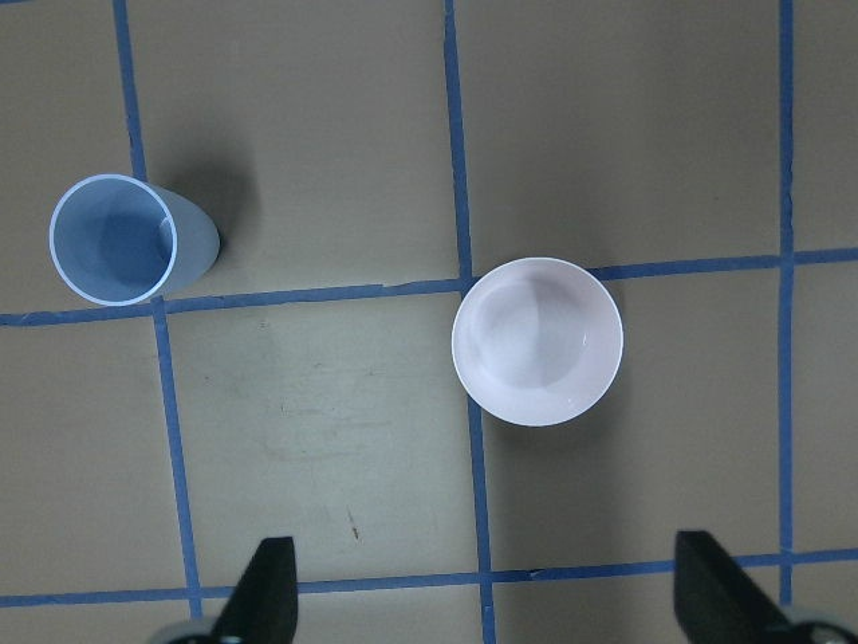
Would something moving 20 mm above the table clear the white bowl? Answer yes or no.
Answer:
no
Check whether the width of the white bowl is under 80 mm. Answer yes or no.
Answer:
no
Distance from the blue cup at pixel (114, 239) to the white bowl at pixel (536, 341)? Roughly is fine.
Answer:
about 314 mm
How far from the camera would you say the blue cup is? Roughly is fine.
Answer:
about 434 mm
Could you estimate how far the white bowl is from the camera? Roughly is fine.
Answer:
about 477 mm
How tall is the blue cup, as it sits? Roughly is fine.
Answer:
about 101 mm
